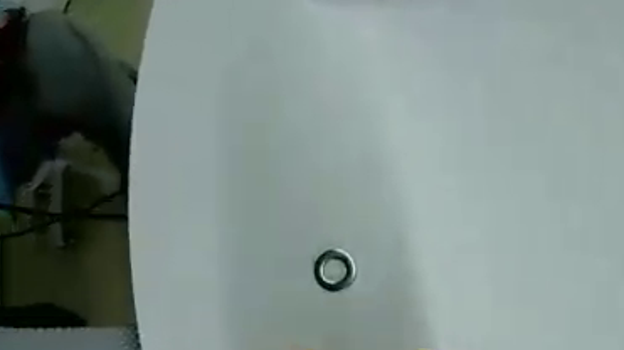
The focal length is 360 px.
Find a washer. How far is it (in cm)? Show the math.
Position in the image: (333, 270)
Edge pixels: (313, 270), (355, 270)
Apparent size = 355 - 313 = 42 px
Actual size ≈ 2.0 cm
Distance = focal length × actual size / apparent size = 360 × 2.0 / 42 = 17.1 cm
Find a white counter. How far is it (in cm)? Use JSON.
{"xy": [592, 133], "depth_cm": 17.4}
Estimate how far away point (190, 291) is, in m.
0.169
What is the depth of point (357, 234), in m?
0.170
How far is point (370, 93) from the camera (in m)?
0.193
